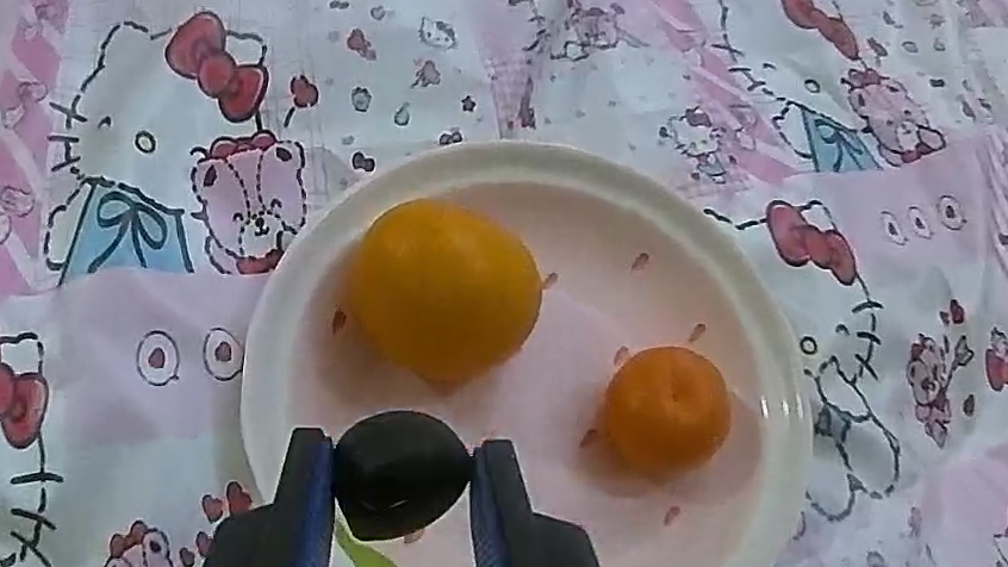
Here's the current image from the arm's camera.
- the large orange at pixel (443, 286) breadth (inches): 2.4
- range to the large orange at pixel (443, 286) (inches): 8.8
